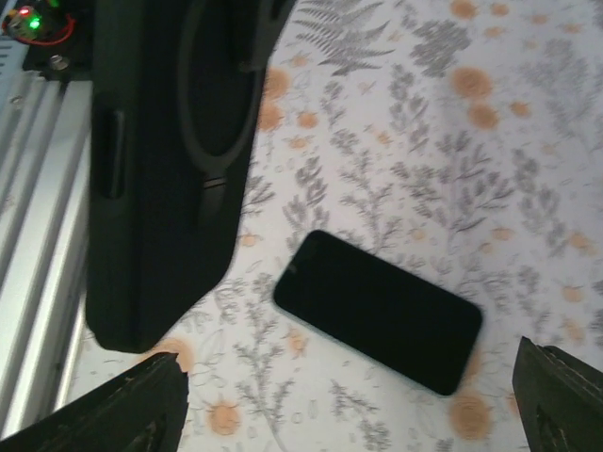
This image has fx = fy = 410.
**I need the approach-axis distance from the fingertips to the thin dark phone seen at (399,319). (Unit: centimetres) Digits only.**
16.3

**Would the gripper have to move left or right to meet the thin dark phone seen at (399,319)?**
right

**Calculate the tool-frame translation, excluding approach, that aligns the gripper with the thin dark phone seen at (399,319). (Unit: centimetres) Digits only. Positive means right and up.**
[2.9, -11.0]

